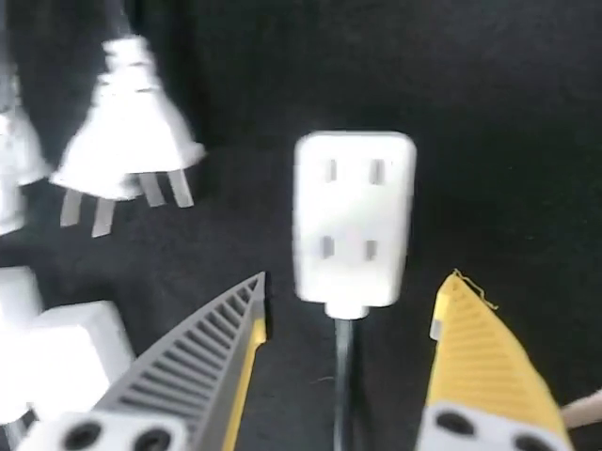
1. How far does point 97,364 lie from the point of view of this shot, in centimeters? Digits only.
14.8
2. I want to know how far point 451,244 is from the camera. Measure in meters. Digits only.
0.136
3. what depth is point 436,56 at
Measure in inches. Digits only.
5.0
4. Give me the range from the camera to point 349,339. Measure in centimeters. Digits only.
14.7
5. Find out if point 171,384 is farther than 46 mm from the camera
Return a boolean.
True
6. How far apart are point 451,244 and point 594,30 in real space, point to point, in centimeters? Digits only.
7.1
